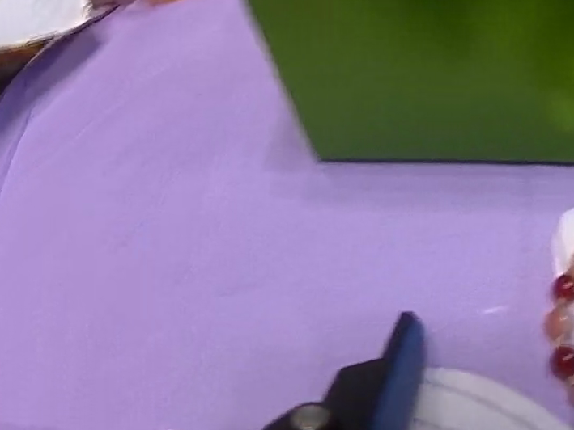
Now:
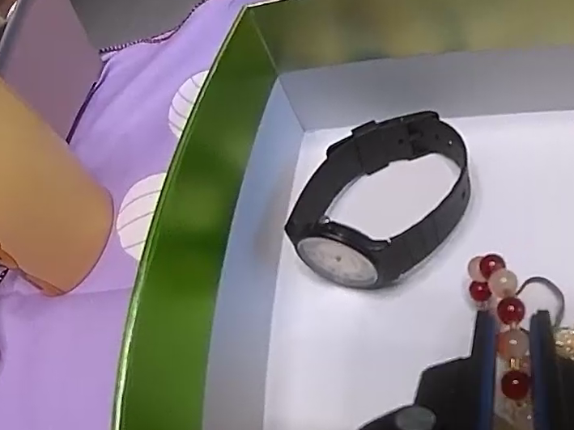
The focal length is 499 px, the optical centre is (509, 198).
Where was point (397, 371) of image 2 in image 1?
out of view
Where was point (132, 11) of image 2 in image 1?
out of view
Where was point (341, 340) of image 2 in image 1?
out of view
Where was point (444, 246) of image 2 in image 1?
out of view
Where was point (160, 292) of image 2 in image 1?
out of view
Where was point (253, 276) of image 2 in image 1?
out of view
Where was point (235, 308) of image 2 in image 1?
out of view
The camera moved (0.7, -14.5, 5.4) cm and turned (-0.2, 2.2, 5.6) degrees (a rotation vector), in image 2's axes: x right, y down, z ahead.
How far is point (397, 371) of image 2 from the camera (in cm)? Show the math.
Match in image 1: out of view, so can't triangulate
Depth by eye ≈ 15.5 cm
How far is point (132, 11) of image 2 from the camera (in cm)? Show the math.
Match in image 1: out of view, so can't triangulate
Depth by eye ≈ 111.8 cm
